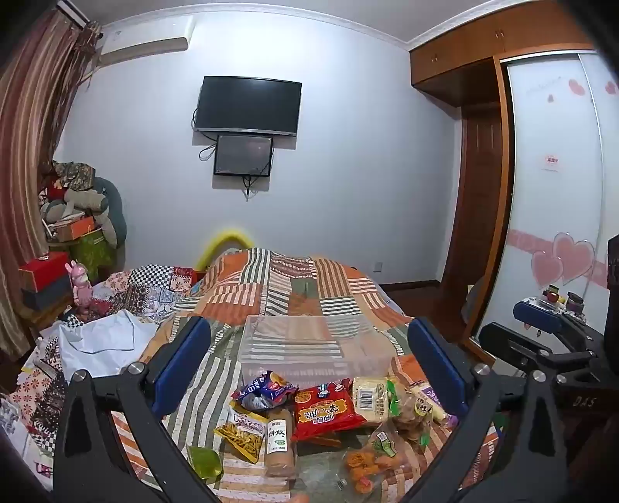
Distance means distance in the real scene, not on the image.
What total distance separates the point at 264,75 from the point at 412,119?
1.355 m

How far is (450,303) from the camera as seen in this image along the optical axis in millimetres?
2019

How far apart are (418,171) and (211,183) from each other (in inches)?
69.97

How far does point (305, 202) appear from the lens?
178.0 cm

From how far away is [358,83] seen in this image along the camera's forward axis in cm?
159.9

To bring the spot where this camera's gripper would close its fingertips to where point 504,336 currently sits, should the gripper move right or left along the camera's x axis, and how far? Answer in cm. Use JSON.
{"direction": "right", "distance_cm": 12.4}

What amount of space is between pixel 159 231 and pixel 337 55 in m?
1.990

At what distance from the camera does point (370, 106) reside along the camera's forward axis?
168.5 centimetres

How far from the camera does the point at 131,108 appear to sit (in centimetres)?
117.3

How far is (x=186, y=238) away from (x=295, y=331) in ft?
4.528

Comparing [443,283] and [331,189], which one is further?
[443,283]

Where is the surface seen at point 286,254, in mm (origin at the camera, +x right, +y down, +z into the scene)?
(-192, 30, 1857)

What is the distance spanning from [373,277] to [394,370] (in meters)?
1.795

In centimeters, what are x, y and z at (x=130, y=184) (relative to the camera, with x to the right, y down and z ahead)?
(-133.8, -48.7, 134.9)

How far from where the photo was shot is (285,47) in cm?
135.4

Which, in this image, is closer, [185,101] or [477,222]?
[185,101]

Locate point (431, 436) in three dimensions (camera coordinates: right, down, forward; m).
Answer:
(0.176, 0.270, 0.231)

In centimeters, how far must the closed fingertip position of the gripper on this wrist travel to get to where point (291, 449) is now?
21.8

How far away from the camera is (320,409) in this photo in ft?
0.853

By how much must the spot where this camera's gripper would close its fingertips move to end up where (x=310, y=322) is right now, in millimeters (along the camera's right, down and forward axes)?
(1, 167, 513)

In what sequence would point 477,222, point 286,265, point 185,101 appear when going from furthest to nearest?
point 477,222, point 185,101, point 286,265

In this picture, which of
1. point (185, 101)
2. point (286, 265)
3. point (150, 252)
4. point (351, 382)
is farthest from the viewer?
point (150, 252)

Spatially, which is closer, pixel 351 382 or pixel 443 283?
pixel 351 382

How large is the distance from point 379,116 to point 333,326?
5.959ft

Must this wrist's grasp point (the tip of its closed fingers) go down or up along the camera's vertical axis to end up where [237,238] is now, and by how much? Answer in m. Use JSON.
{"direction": "up", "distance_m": 0.118}

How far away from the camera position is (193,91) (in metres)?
1.296

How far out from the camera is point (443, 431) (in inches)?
9.21
